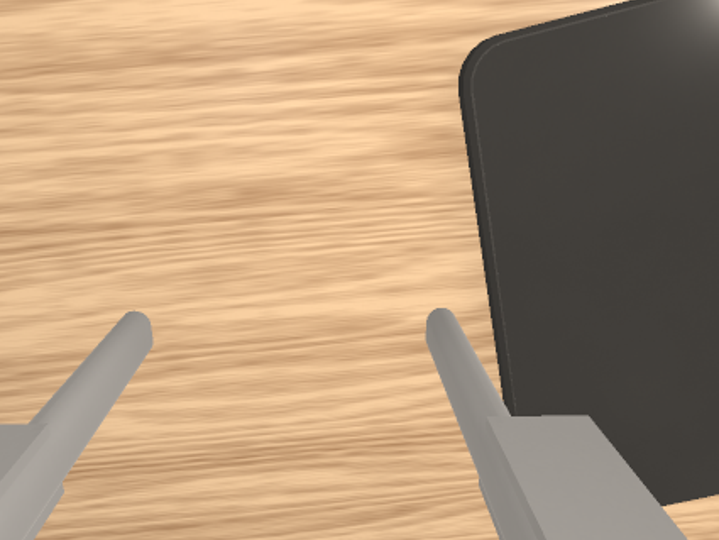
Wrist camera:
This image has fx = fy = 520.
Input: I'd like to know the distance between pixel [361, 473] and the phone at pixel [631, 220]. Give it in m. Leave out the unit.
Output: 0.114
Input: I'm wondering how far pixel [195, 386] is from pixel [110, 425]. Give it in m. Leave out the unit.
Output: 0.031
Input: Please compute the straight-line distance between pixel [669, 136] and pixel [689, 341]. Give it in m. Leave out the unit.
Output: 0.062
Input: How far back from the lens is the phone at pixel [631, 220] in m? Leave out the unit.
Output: 0.143
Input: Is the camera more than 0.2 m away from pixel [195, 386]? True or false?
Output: false
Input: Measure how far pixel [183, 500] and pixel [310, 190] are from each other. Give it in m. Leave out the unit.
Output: 0.116
